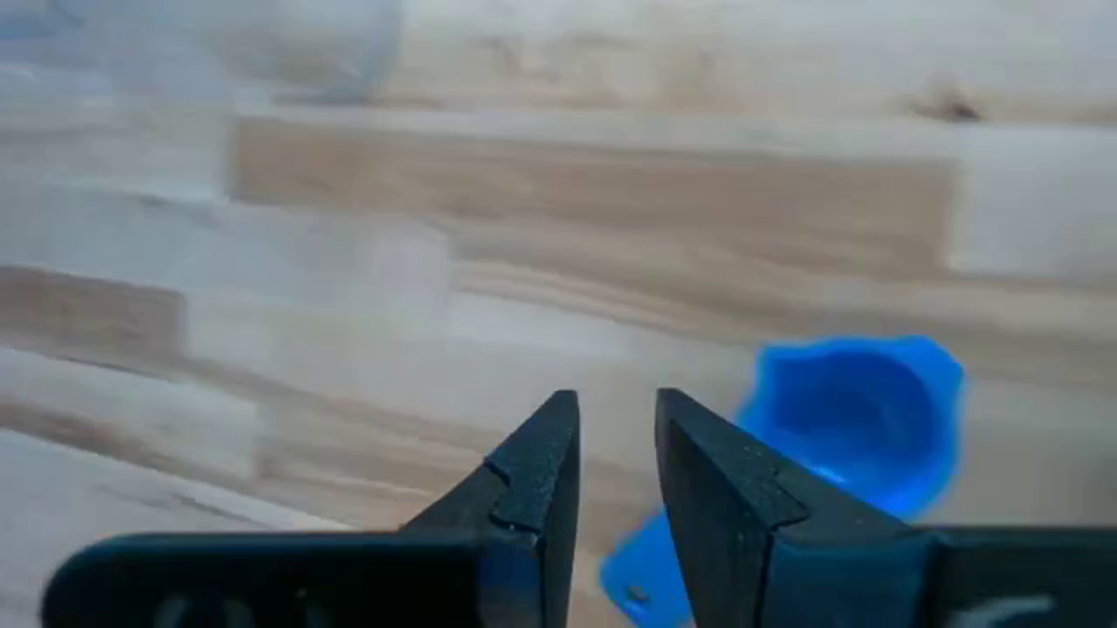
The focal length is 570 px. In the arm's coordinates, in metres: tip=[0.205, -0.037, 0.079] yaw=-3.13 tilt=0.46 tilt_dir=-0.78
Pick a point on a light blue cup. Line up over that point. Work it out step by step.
Light blue cup: pixel (850, 407)
Going straight down, the gripper lands at: (688, 359)
Offset right in the picture ≈ 0.050 m
Offset up in the picture ≈ -0.011 m
Picture right, in the arm's axes = (cos(yaw), sin(yaw)) = (cos(-3.13), sin(-3.13)) = (-1.000, -0.012)
Picture up, in the arm's axes = (-sin(yaw), cos(yaw)) = (0.012, -1.000)
Move = offset right · picture right + offset up · picture up = 0.050 · (-1.000, -0.012) + (-0.011) · (0.012, -1.000) = (-0.050, 0.010) m
Goal = tip + move = (0.205, -0.037) + (-0.050, 0.010) = (0.155, -0.027) m
Length of the move = √((-0.050)² + 0.010²) = 0.051 m
Lined up before the move (within 0.02 m)? 0.051 ≥ 0.02, so no
